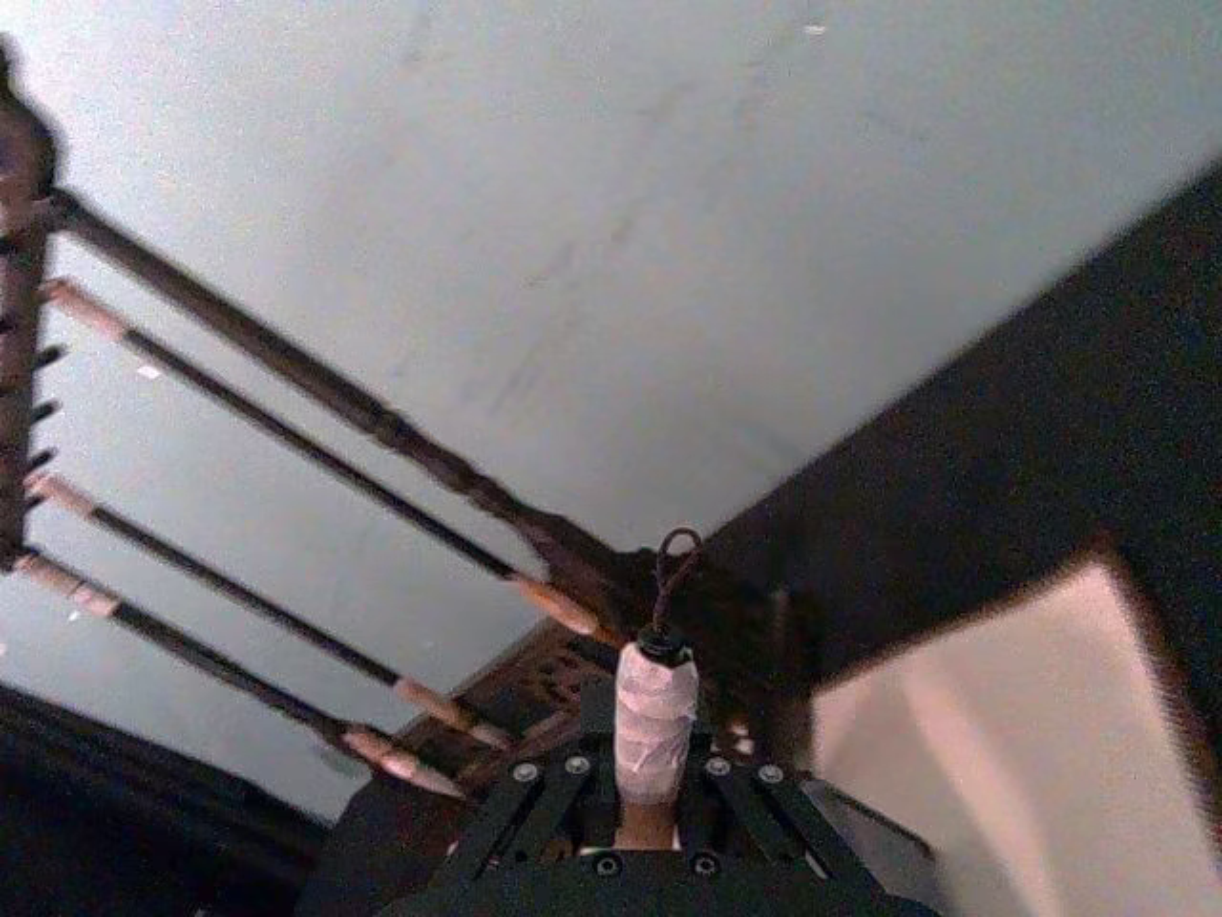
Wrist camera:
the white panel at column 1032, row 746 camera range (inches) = 8.6
